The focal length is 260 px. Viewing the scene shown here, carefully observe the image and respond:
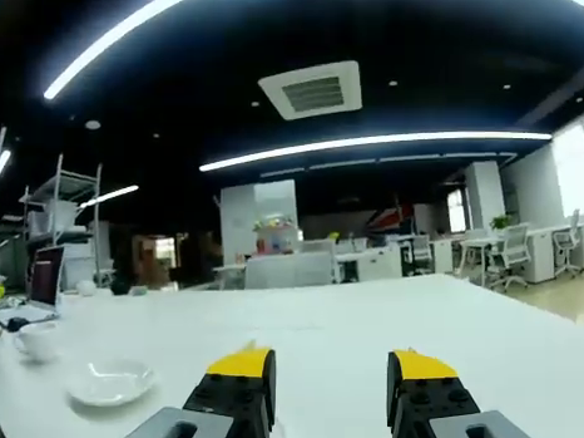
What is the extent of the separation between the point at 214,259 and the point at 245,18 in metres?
4.844

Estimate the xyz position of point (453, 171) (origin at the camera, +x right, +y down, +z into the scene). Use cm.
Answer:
(355.1, -111.0, 506.6)

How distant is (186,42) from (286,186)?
3075mm

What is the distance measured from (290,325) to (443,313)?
1.157ft

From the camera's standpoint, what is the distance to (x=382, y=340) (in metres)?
0.411

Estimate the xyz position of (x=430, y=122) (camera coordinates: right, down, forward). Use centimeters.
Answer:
(200.4, -146.9, 336.1)

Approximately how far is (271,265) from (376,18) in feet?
6.657

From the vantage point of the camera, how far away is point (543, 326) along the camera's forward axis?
257 mm

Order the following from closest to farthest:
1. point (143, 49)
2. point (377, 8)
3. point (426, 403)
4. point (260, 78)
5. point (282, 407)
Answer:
point (426, 403) < point (282, 407) < point (377, 8) < point (143, 49) < point (260, 78)

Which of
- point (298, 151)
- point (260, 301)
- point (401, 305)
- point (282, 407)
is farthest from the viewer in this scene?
point (298, 151)

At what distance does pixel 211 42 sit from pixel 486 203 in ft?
19.308

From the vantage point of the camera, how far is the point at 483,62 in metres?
1.875

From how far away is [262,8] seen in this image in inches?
60.71

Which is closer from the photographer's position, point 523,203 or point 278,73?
point 278,73

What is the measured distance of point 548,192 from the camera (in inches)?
135.82

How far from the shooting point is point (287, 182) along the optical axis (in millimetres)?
4577

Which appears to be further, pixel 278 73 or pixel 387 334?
pixel 278 73

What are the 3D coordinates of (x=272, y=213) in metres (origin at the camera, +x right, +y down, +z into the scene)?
(-0.329, -0.085, 4.482)

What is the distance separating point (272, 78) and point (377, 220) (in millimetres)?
3727

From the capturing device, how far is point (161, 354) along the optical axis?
1.375ft

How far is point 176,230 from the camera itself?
215.12 inches

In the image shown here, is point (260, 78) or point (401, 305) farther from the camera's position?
point (260, 78)

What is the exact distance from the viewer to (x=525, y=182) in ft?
13.724
